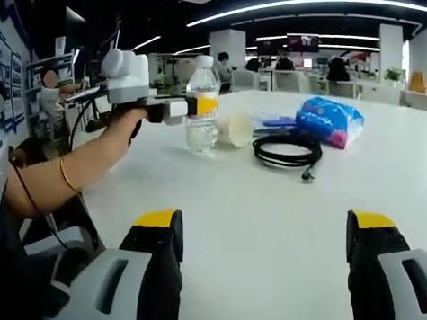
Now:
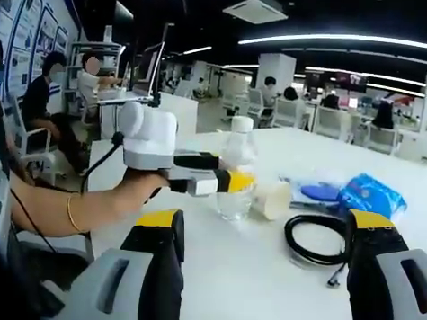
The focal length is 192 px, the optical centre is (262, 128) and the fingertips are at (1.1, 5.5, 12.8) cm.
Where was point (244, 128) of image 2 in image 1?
[205, 64]
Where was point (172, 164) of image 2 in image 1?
[148, 94]
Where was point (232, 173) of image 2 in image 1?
[198, 97]
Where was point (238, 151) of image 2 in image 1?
[202, 82]
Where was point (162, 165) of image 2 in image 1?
[140, 95]
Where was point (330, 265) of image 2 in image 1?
[301, 166]
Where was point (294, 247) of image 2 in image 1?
[264, 154]
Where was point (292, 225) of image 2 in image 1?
[260, 144]
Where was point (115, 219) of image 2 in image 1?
[106, 166]
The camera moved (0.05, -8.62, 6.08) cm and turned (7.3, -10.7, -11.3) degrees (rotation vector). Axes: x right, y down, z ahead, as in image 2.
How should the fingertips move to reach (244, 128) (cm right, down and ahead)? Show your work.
In image 1: (205, 64)
Lens distortion: too large to triangulate
Depth ≈ 28.2 cm
Right of the camera = (x - centre x) × depth / focal length = (244 - 262) × 28.2 / 192 = -2.6 cm
Down from the camera = (y - centre y) × depth / focal length = (128 - 128) × 28.2 / 192 = 0.0 cm
From the fingertips = (right, down, depth) - fingertips = (-2.6, 0.0, 28.2) - (1.1, 5.5, 12.8) = (-3.7, -5.5, 15.4) cm
Between the fingers? no
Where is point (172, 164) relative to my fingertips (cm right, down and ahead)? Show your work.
In image 1: (148, 94)
Lens distortion: too large to triangulate
Depth ≈ 20.5 cm
Right of the camera ≈ -10.7 cm
Down from the camera ≈ 4.3 cm
From the fingertips = (right, down, depth) - fingertips = (-10.7, 4.3, 20.5) - (1.1, 5.5, 12.8) = (-11.8, -1.2, 7.7) cm
Between the fingers? no
